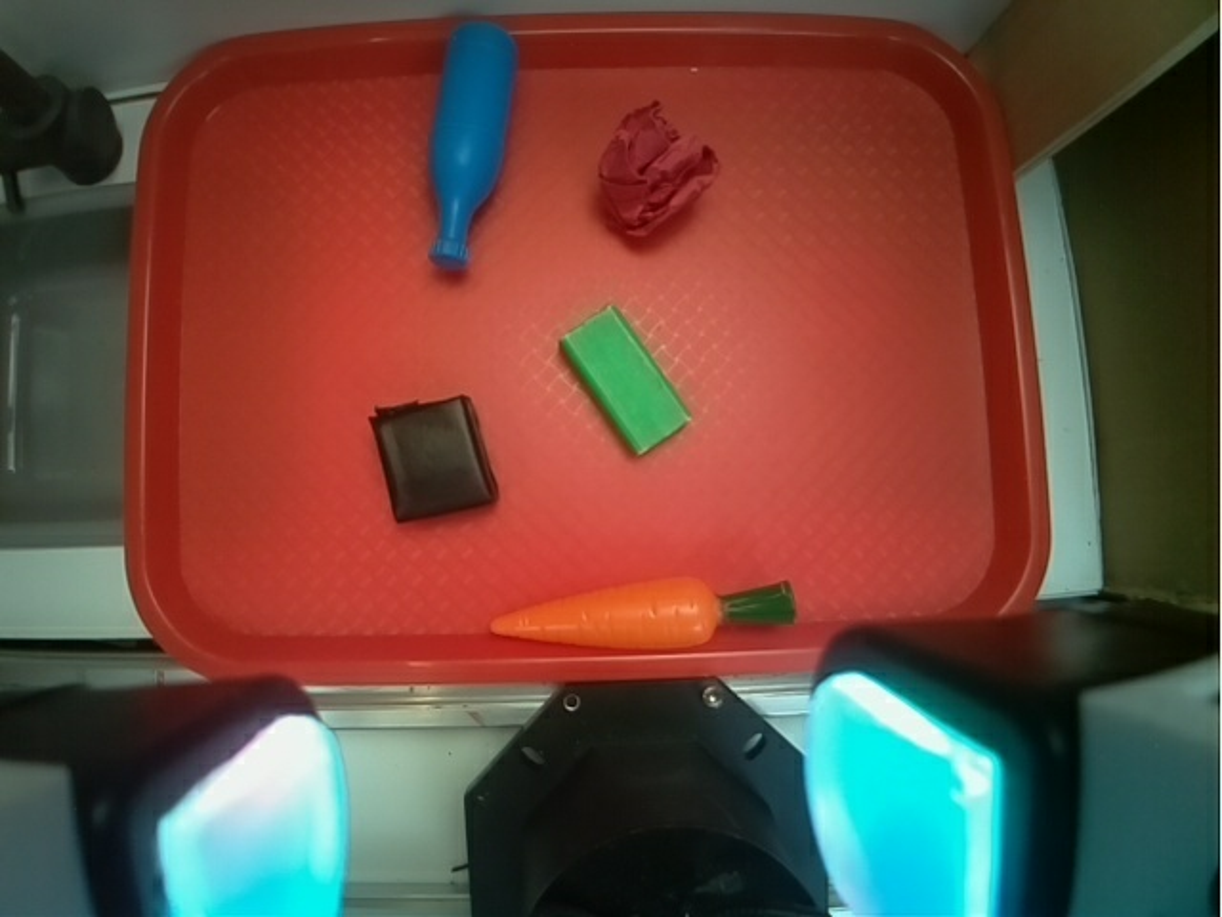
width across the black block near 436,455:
0.045 meters.
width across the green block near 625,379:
0.032 meters.
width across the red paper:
0.045 meters.
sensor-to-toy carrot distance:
0.265 meters.
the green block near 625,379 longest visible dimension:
0.064 meters.
